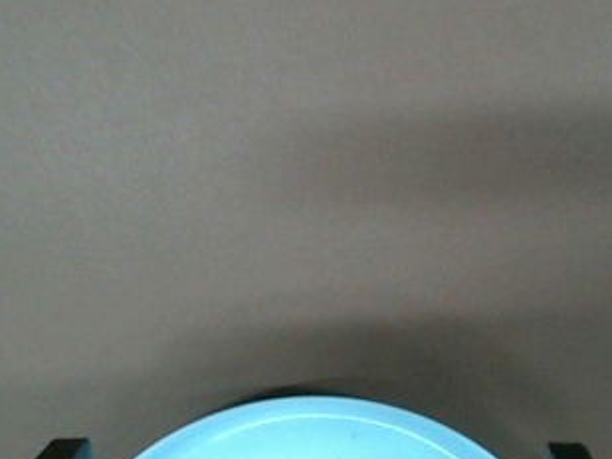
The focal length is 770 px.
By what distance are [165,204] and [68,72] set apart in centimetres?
5.5

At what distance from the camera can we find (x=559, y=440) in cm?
26.4

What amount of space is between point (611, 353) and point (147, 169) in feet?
0.56

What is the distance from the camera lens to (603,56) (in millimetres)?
247

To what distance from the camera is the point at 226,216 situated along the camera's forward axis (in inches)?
10.39

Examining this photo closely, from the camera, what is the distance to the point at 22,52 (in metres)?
0.26

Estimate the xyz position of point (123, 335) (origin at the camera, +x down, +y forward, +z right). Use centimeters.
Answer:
(3.6, 27.1, -6.2)

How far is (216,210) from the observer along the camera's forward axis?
264mm

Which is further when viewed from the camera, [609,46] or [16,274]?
[16,274]

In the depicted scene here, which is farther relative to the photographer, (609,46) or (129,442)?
(129,442)

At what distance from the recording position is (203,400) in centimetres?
27.2

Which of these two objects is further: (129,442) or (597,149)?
(129,442)

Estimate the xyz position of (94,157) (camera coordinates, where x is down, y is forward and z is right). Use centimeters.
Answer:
(-2.5, 26.5, -7.1)

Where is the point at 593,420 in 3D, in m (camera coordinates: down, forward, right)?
(0.067, 0.263, 0.100)

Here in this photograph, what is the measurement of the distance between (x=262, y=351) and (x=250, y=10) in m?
0.12

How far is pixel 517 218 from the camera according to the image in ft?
0.84

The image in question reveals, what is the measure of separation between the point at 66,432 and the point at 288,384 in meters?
0.08

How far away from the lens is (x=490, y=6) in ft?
0.81

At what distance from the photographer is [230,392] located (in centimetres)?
27.1

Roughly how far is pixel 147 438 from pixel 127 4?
0.15 metres
